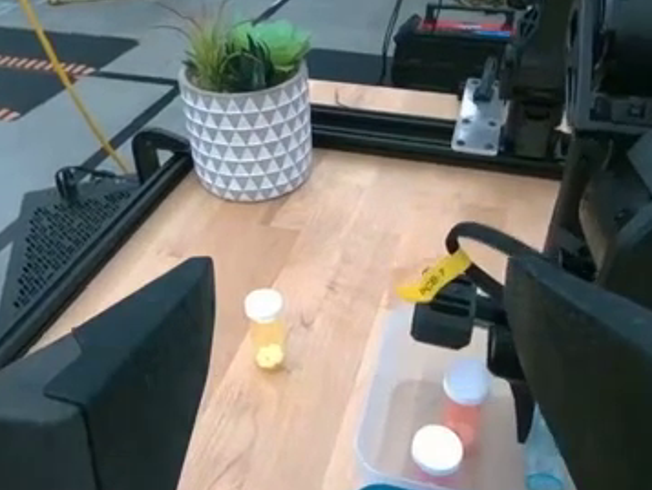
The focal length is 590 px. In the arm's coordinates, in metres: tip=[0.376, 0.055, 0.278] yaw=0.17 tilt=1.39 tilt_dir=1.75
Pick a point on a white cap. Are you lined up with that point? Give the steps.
White cap: pixel (437, 445)
Going straight down, the gripper lands: below the image
Error right in the image ≈ 0.050 m
Error up in the image ≈ 0.116 m
Image right, in the arm's axes = (cos(yaw), sin(yaw)) = (cos(0.17), sin(0.17)) = (0.986, 0.169)
Image up, in the arm's axes = (-sin(yaw), cos(yaw)) = (-0.169, 0.986)
Move = error right · image right + error up · image up = 0.050 · (0.986, 0.169) + 0.116 · (-0.169, 0.986) = (0.030, 0.123) m
Goal = tip + move = (0.376, 0.055) + (0.030, 0.123) = (0.406, 0.178) m
Length of the move = √(0.030² + 0.123²) = 0.127 m
Lined up (within 0.02 m)? 0.127 ≥ 0.02, so no
